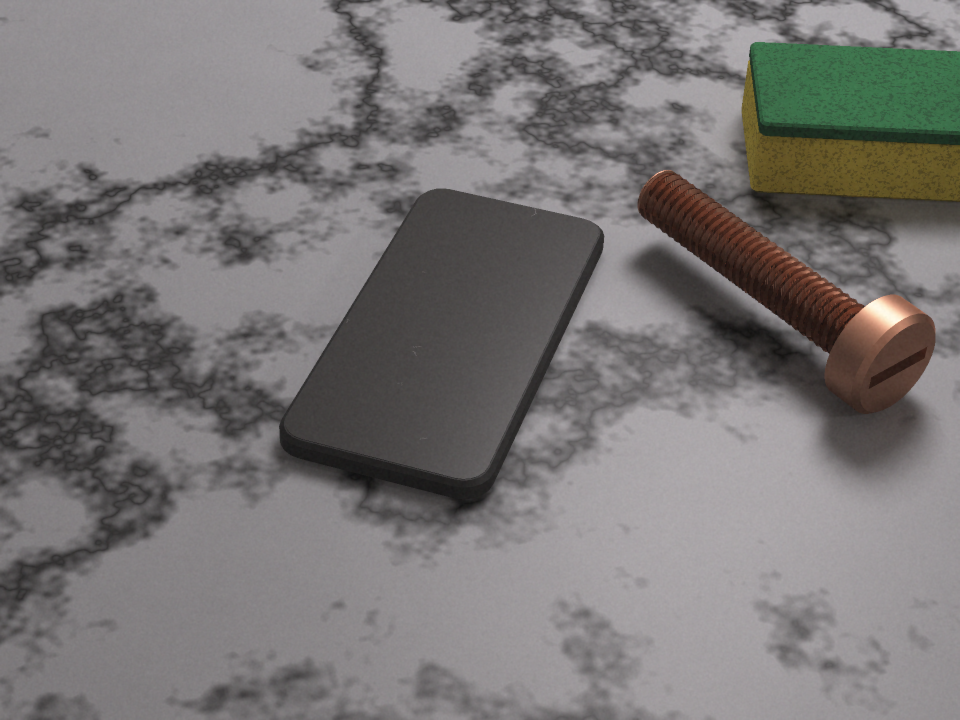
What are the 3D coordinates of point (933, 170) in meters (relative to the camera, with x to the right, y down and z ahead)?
(0.166, -0.070, 0.707)

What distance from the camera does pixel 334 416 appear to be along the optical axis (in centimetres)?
60.5

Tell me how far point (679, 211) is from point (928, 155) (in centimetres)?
10.4

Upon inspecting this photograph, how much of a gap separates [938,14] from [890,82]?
0.12m

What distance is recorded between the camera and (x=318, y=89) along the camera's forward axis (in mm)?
763

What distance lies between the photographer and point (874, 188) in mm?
713

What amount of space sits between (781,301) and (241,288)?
0.18 m

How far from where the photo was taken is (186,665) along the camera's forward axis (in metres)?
0.54

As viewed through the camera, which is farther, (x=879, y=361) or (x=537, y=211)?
(x=537, y=211)

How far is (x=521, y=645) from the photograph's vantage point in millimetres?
547

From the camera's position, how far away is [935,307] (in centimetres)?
67.0

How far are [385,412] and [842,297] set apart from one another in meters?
0.15

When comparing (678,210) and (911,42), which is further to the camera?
(911,42)

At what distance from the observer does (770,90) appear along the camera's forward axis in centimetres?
71.4

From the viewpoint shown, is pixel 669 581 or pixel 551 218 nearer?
pixel 669 581

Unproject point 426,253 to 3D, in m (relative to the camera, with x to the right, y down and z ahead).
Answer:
(-0.019, -0.037, 0.671)

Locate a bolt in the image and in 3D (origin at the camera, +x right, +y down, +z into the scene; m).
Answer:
(834, 321), at (0.114, -0.012, 0.622)

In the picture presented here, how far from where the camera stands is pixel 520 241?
2.223 feet
